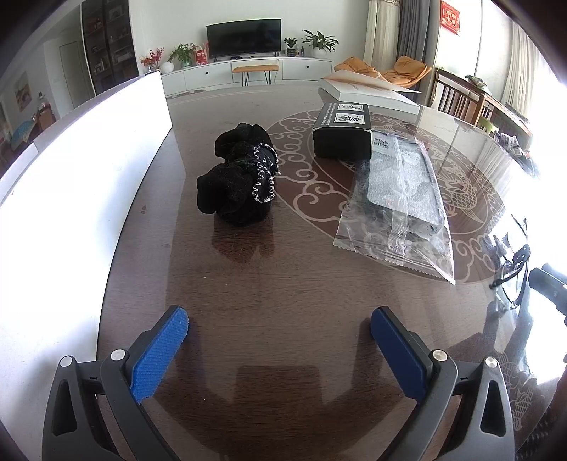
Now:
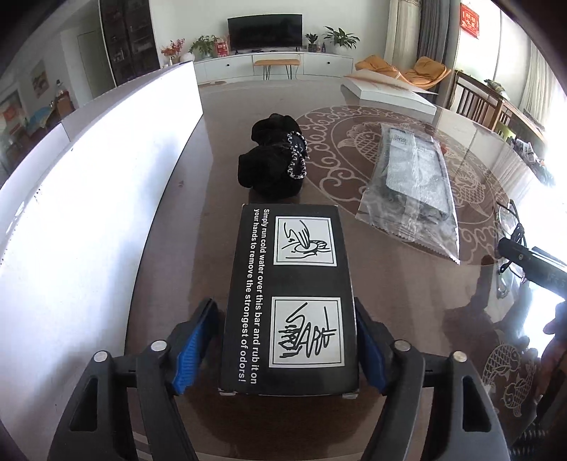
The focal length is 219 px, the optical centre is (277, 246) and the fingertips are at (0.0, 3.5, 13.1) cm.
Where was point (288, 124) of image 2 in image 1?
[256, 135]
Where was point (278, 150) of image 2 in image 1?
[241, 168]
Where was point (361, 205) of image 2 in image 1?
[340, 228]
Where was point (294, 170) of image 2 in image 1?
[260, 191]
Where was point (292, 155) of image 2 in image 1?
[258, 173]
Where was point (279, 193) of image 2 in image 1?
[246, 218]
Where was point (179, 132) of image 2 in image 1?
[143, 148]
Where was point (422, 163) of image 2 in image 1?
[408, 169]
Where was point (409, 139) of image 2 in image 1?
[391, 142]
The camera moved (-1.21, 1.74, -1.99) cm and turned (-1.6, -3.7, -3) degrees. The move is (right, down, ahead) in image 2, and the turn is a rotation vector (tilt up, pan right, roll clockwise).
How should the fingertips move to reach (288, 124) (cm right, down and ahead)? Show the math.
Same point in image 1: (256, 135)
Lens distortion: too large to triangulate
Depth ~ 18.3 cm
Right of the camera ~ 1.1 cm
Down from the camera ~ -11.5 cm
Offset = (right, down, depth) - fingertips = (1.1, -11.5, 18.3) - (0.0, 3.5, 13.1) = (1.1, -15.0, 5.2) cm
Between the fingers? no
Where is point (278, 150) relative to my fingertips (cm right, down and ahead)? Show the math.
Same point in image 1: (241, 168)
Lens distortion: small
With the camera's turn undone = (241, 168) rotated by (1.6, 3.7, 3) degrees = (259, 160)
Disparity in x = 259 - 278 = -19 px
Pixels from centre = 259 - 277 = -18 px
Depth = (focal length * move right - pixels from centre * move ahead) / disparity = (219 * (-1.21) - (-18) * (-1.99)) / (-19) = (-264.99 - 35.82) / (-19) = -300.81 / (-19) = 15.8 cm
Right of the camera ~ 0.0 cm
Down from the camera ~ -7.4 cm
Offset = (right, down, depth) - fingertips = (0.0, -7.4, 15.8) - (0.0, 3.5, 13.1) = (0.0, -10.9, 2.7) cm
Between the fingers? no
